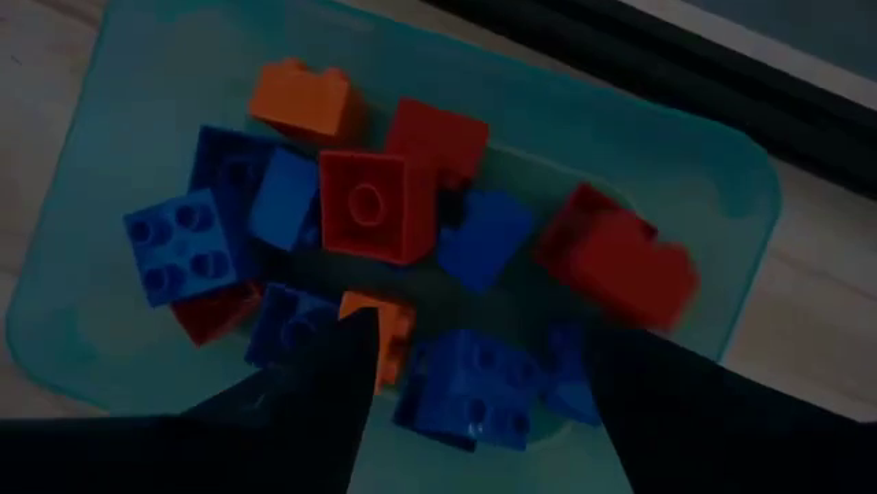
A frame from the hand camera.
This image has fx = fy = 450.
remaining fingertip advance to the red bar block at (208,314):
4.4 cm.
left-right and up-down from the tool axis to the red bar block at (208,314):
Left: 9.4 cm, then down: 2.2 cm.
